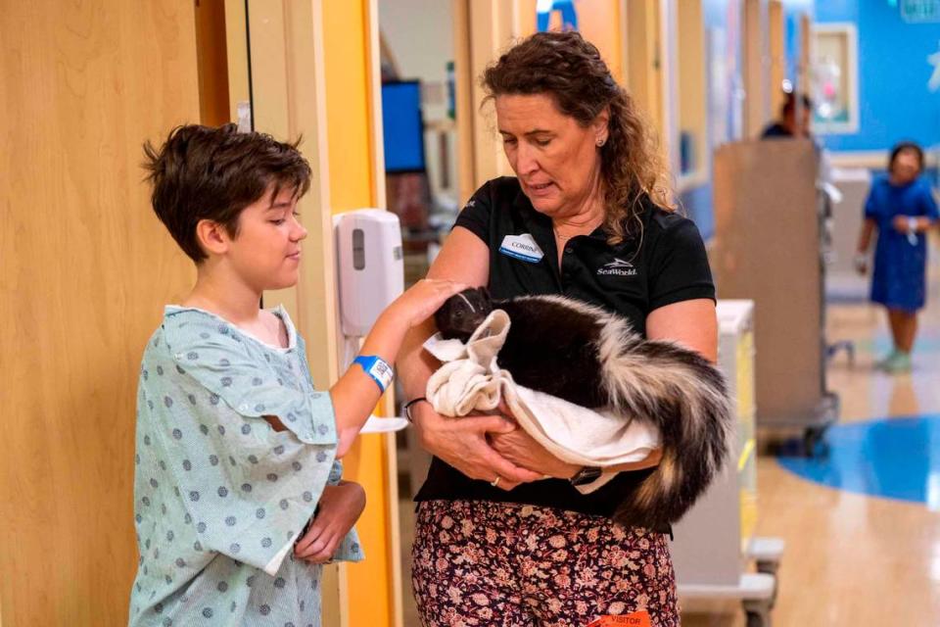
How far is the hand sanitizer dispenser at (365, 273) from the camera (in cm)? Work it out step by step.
Edges: (358, 209), (364, 336)
Physical span ≈ 28.2 cm
Apparent span = √((364 − 358)² + (336 − 209)²) = 127 px
Focal length ≈ 2450 px
Depth = focal length × physical span ÷ apparent span = 2450 × 28.2 ÷ 127 = 544.0 cm
